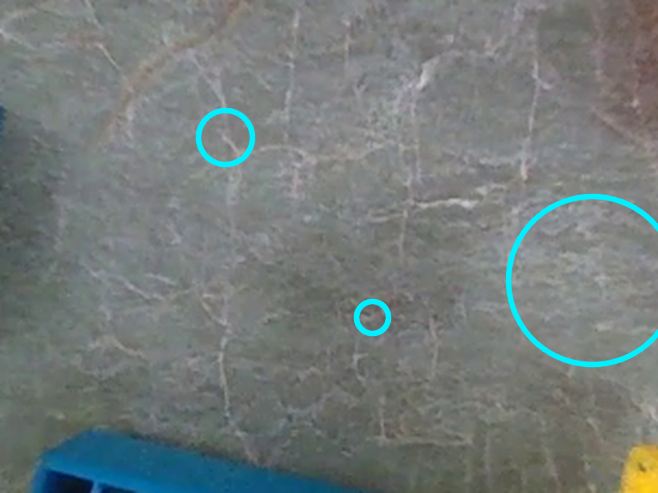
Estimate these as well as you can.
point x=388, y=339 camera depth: 12.6 cm.
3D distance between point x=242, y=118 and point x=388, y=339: 3.9 cm.
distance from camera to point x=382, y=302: 12.6 cm.
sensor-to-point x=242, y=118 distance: 12.8 cm.
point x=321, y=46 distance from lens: 12.8 cm.
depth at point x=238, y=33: 12.9 cm.
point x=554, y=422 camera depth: 12.5 cm.
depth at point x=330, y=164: 12.7 cm.
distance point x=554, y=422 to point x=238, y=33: 7.3 cm.
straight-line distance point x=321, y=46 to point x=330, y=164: 1.8 cm.
